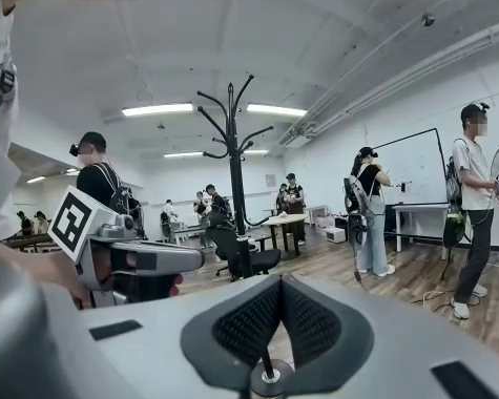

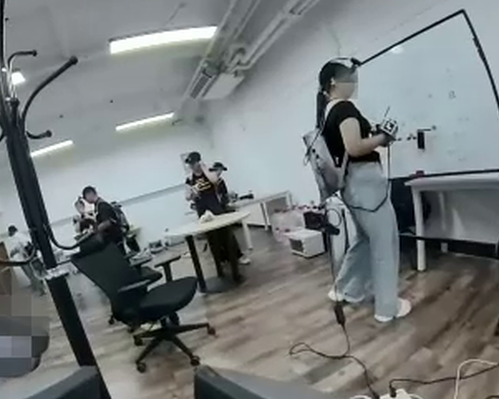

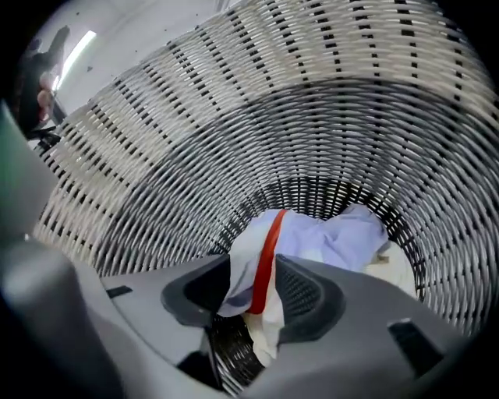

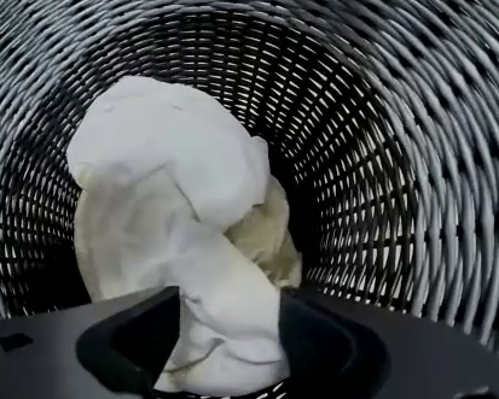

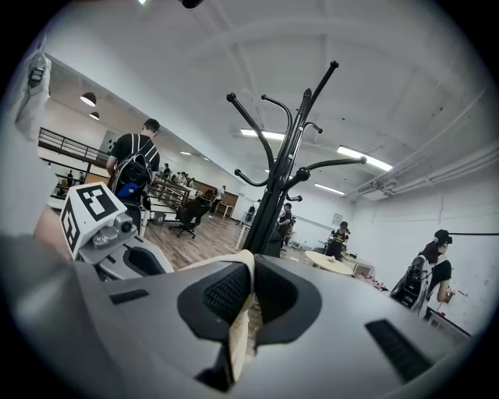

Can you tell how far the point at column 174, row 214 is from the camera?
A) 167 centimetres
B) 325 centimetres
B)
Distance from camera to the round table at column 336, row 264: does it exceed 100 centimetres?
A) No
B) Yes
B)
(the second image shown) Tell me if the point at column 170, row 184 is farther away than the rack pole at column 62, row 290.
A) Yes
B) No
A)
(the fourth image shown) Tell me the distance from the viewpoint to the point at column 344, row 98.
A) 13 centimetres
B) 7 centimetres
A)
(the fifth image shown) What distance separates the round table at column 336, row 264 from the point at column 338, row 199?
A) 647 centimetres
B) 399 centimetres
B)
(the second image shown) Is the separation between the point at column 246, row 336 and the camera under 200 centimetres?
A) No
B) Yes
B)
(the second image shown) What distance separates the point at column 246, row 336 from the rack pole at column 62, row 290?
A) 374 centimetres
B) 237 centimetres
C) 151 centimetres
C)
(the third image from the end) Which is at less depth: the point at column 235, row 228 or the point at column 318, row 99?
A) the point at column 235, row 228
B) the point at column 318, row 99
B)
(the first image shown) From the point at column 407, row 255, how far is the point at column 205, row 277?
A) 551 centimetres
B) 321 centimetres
B)
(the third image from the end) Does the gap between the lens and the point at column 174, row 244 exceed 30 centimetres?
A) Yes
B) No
B)
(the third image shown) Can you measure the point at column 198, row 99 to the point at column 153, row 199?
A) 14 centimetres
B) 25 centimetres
A)
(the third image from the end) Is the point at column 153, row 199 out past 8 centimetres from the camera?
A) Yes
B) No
A)
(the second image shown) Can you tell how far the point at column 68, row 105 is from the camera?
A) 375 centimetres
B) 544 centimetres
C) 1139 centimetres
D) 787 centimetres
A)
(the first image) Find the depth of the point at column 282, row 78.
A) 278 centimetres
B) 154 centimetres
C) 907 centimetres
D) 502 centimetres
A)
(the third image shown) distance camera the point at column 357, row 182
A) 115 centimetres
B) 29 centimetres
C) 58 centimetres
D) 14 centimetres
D)
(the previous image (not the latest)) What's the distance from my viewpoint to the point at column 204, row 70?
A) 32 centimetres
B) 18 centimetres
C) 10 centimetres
B)
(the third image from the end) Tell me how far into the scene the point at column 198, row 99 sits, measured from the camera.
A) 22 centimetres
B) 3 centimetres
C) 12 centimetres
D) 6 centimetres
C)
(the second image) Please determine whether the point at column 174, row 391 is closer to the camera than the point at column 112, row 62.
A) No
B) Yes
B)
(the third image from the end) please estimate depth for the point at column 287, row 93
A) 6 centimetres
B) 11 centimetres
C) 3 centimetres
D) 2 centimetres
B)
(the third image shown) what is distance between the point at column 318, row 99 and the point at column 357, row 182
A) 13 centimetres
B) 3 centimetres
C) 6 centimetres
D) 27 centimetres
A)
